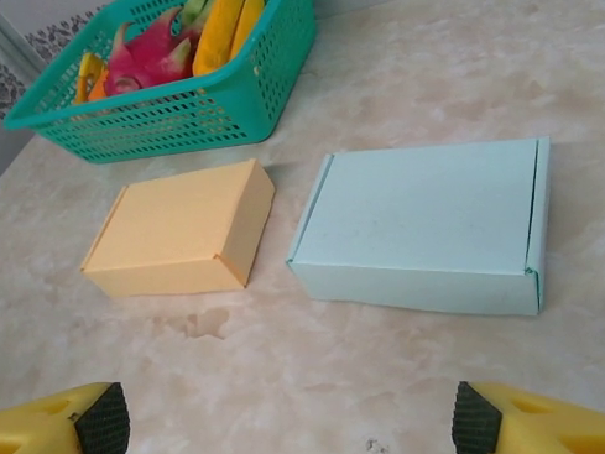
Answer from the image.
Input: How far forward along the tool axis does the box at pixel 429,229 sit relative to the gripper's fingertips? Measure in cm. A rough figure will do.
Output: Estimated 19 cm.
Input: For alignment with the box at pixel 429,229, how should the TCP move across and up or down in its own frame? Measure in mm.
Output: In gripper coordinates, pointing the fingers straight at the box at pixel 429,229 calls for a shift of 84 mm to the right and 57 mm down.
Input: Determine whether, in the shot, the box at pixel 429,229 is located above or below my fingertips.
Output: In the shot, the box at pixel 429,229 is above the fingertips.
